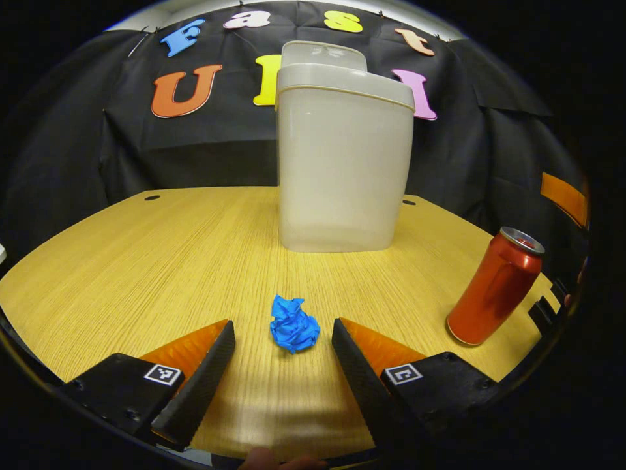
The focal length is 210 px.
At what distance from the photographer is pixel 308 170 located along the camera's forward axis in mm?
236

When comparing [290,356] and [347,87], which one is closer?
[290,356]

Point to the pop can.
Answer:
(494,286)

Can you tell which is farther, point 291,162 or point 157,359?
point 291,162

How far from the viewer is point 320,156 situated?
0.749 ft

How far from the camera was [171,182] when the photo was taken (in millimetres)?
615

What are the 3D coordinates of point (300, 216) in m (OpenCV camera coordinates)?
(-0.015, -0.027, 0.268)

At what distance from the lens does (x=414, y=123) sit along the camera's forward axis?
24.71 inches

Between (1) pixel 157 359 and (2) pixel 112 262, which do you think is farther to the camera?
(2) pixel 112 262

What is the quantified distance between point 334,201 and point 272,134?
500 mm

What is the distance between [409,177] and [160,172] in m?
0.95

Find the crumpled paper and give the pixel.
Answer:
[294, 324]

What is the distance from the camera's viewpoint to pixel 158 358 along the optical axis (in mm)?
71

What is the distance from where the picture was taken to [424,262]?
300mm

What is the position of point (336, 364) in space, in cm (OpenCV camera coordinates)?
(2.3, 11.5, 13.4)

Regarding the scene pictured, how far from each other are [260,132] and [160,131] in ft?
1.30

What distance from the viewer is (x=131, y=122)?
0.46m

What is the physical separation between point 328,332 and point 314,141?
22.5 cm

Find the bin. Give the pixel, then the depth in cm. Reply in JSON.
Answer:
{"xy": [342, 163], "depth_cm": 23.6}

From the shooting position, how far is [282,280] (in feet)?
0.76
